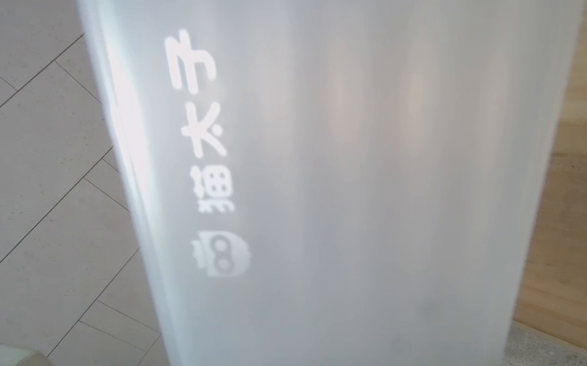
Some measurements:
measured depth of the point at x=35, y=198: 21.2 in.
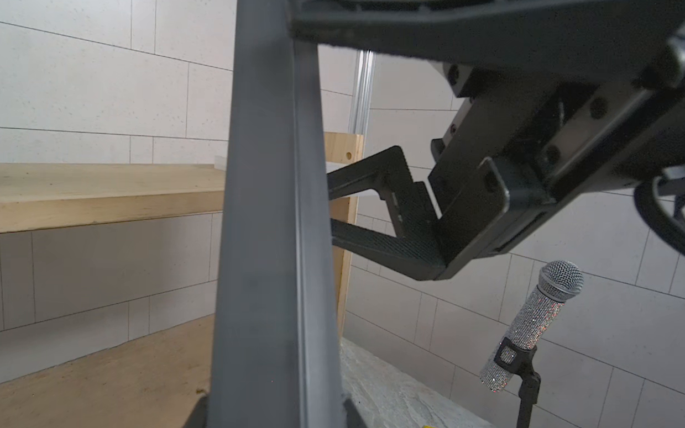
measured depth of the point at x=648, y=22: 3.4 in.
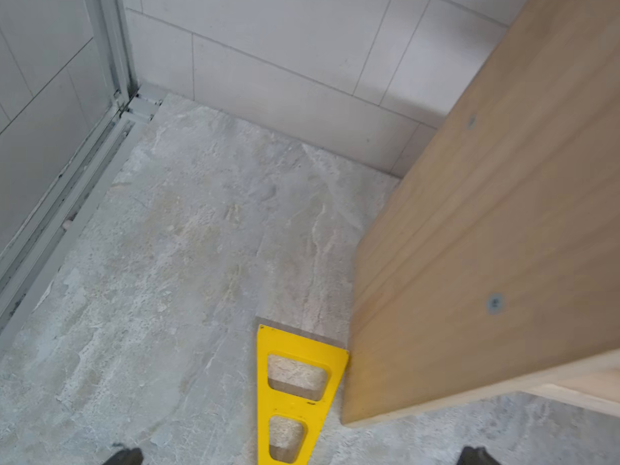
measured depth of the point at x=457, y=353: 7.0 in.
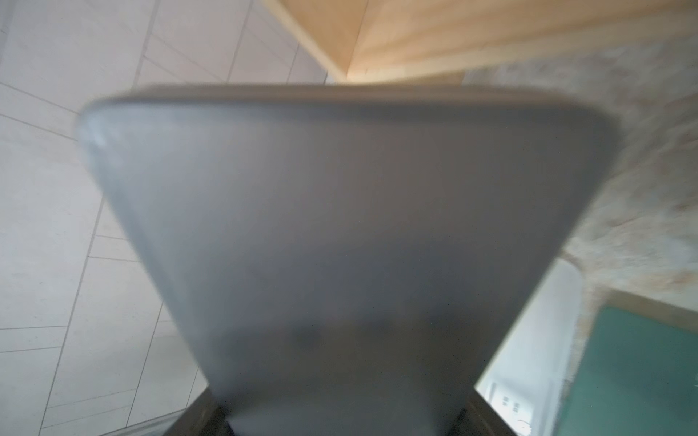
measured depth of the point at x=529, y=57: 4.9 in.
